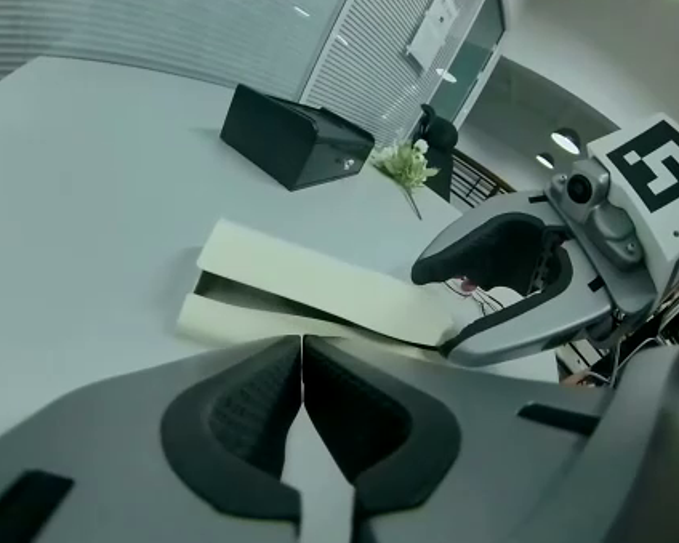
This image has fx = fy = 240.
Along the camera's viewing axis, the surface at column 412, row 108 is 1435 mm out.
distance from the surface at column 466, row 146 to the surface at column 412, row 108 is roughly 1533 mm
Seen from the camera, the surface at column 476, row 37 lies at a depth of 1378 mm.
